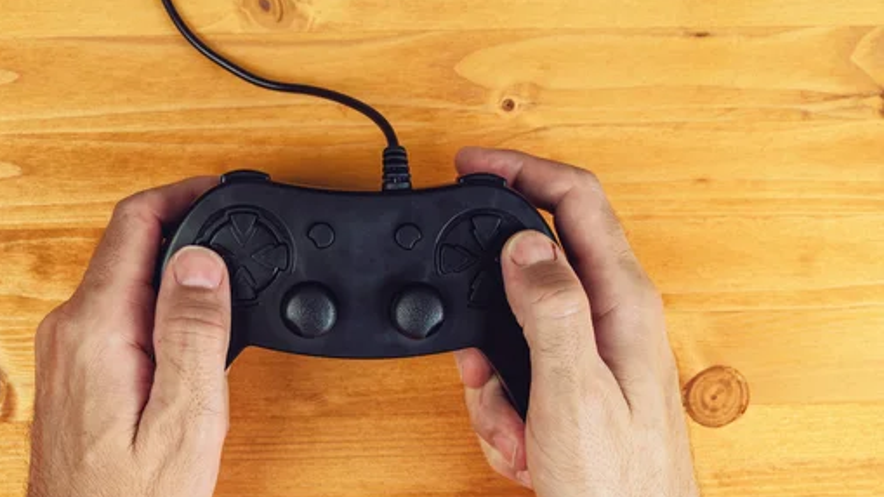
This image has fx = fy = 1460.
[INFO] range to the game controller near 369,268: 55.3 centimetres.
